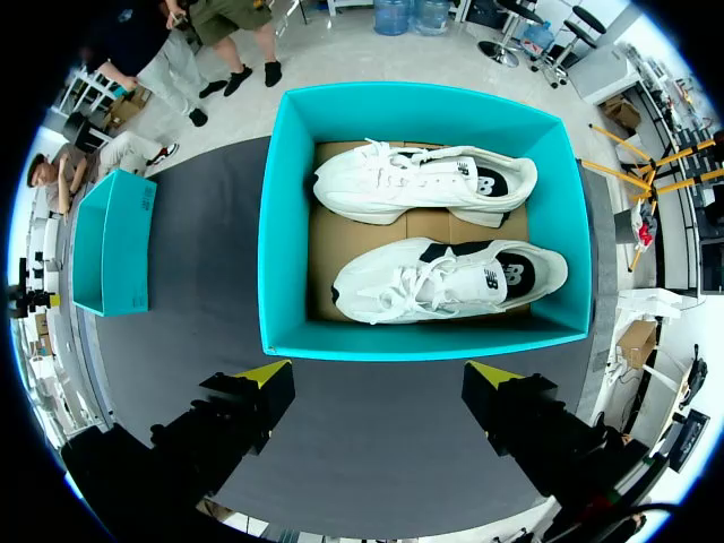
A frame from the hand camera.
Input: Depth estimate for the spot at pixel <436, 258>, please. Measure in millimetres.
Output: About 266mm.
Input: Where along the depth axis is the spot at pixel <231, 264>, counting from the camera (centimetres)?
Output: About 34.1cm.
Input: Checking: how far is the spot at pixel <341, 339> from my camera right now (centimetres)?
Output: About 24.3cm.
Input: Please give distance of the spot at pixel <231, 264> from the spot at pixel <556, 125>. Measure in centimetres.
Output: About 54.3cm.
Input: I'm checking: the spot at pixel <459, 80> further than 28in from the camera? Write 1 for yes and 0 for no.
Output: 0
